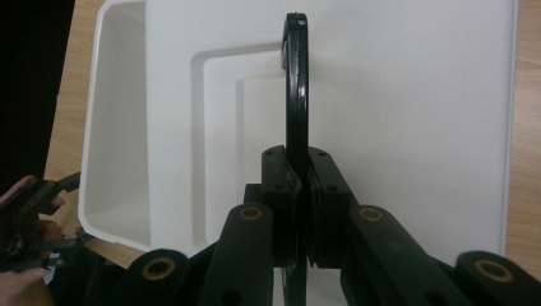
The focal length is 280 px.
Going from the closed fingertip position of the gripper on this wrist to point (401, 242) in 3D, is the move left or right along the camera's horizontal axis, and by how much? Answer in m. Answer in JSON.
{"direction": "right", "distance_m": 0.020}

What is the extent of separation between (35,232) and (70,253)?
0.204 ft

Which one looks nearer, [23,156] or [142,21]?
[142,21]

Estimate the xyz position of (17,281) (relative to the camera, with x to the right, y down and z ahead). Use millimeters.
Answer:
(-286, 145, 313)

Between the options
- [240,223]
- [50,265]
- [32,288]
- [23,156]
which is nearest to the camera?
[240,223]

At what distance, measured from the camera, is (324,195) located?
0.074m

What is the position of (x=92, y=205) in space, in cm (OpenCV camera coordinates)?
(-18.8, 5.6, 29.1)

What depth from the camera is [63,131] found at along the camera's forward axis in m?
0.482

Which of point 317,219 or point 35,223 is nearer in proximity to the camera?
point 317,219

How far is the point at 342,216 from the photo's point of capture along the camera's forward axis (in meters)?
0.074

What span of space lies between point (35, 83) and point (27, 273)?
0.815 m

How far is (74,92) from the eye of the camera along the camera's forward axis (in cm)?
47.0

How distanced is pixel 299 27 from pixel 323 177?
4.7cm

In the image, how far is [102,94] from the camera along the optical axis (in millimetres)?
288

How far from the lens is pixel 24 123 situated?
0.896m

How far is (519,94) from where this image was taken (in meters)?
0.250

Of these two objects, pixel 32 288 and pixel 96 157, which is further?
pixel 32 288

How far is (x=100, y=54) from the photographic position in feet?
0.918

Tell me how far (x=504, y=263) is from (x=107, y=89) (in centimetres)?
33.4

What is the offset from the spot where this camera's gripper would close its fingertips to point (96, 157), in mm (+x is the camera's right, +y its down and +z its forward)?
(-192, -1, 179)

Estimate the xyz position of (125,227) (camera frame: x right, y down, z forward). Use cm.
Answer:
(-15.2, 7.9, 29.0)

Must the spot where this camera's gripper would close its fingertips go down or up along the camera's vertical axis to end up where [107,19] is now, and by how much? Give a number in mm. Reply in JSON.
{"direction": "up", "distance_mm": 142}

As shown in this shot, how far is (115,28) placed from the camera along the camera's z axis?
0.288 meters

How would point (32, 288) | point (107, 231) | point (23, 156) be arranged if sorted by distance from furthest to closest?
point (23, 156), point (32, 288), point (107, 231)

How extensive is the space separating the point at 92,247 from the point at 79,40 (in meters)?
0.350

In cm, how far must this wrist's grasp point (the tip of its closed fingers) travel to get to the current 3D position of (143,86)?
28.0

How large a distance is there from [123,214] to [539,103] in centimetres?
42.6
